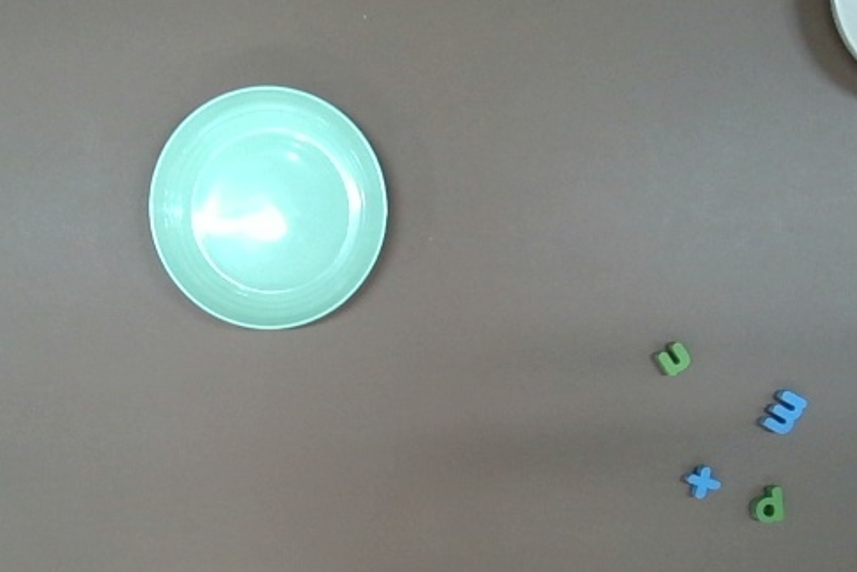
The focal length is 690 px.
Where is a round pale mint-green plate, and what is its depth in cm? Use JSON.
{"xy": [266, 188], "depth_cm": 59.1}
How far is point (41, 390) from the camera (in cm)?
62.3
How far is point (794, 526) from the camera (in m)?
0.626
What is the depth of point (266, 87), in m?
0.559
